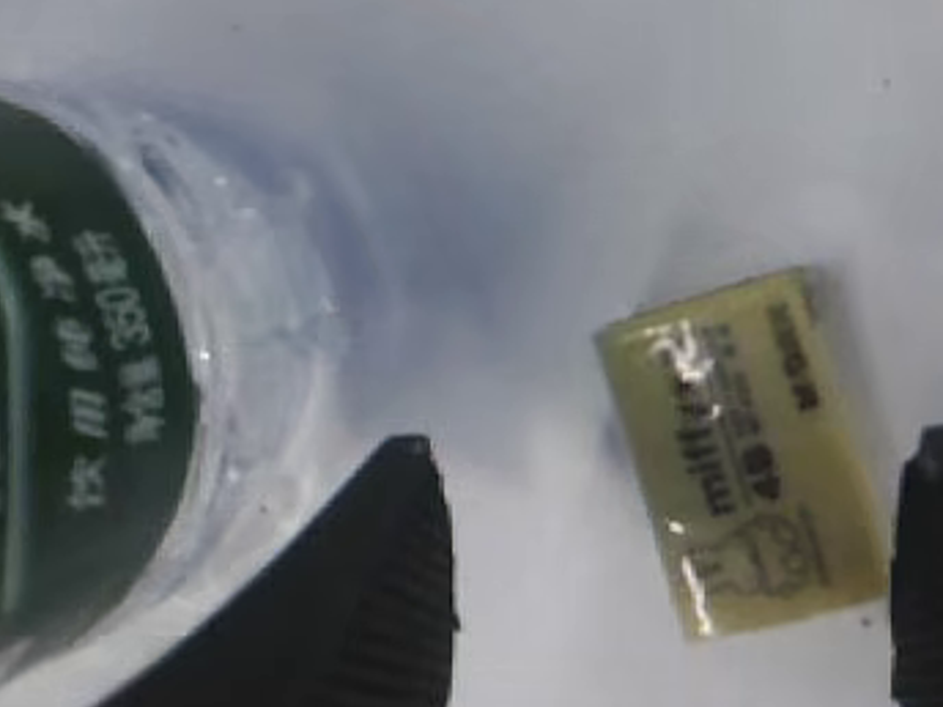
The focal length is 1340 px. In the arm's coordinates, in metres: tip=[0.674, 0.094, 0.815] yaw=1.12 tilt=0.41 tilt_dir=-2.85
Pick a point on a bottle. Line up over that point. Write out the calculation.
Bottle: pixel (69, 321)
Going straight down, the gripper lands at: (686, 441)
Error right in the picture ~ -0.046 m
Error up in the picture ~ 0.015 m
Picture right, in the arm's axes = (cos(yaw), sin(yaw)) = (cos(1.12), sin(1.12)) = (0.436, 0.900)
Picture up, in the arm's axes = (-sin(yaw), cos(yaw)) = (-0.900, 0.436)
Move = error right * picture right + error up * picture up = -0.046 * (0.436, 0.900) + 0.015 * (-0.900, 0.436) = (-0.034, -0.035) m
Goal = tip + move = (0.674, 0.094) + (-0.034, -0.035) = (0.640, 0.059) m
Distance to move = sqrt((-0.034)**2 + (-0.035)**2) = 0.049 m
Lined up before the move (within 0.02 m)? 0.049 >= 0.02, so no
